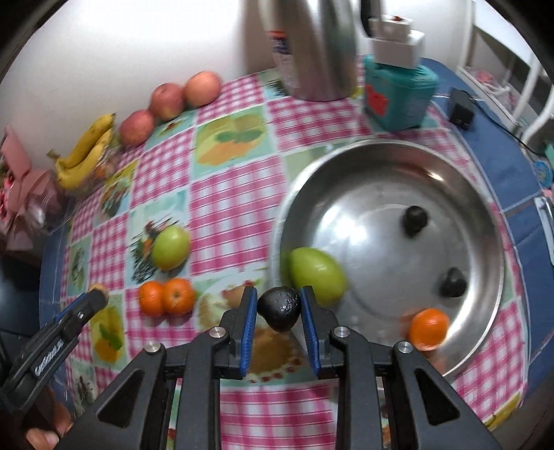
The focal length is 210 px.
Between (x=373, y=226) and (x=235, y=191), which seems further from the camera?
(x=235, y=191)

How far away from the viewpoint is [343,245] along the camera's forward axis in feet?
0.63

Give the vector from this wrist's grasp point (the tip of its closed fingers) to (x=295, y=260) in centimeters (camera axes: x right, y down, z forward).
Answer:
(1.4, -1.8, 4.1)

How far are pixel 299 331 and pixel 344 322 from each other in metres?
0.05

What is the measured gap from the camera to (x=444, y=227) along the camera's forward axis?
0.17 meters

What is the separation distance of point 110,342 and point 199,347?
295mm

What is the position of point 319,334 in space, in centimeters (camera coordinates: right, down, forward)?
(1.6, 3.6, 7.3)

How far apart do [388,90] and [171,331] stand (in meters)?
0.36

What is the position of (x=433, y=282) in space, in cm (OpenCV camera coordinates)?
(15.0, 4.3, 15.9)

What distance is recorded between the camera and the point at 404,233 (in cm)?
18.1

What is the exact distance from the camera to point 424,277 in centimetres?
16.3

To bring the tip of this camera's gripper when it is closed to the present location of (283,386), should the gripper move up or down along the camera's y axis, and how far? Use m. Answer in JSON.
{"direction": "down", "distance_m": 0.100}

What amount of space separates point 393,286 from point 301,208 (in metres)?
0.11

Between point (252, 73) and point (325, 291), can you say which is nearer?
point (325, 291)

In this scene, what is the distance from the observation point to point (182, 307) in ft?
0.61

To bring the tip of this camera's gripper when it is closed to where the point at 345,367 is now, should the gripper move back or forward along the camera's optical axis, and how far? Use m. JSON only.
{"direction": "back", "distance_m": 0.071}

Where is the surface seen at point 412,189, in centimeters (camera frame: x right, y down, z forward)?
(14.6, -5.2, 19.0)

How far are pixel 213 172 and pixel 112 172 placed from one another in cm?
28.1

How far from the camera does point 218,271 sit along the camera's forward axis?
0.21 metres

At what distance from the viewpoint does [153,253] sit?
0.661 feet

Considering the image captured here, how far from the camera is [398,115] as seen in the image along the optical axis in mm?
190

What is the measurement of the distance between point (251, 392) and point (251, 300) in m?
0.14

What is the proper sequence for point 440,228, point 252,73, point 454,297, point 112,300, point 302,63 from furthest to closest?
point 252,73
point 112,300
point 302,63
point 440,228
point 454,297

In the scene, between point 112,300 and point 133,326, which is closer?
point 133,326

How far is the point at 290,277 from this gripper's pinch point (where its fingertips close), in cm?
4.6

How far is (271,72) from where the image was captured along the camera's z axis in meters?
0.32

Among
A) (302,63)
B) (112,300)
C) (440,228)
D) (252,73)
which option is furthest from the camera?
(252,73)
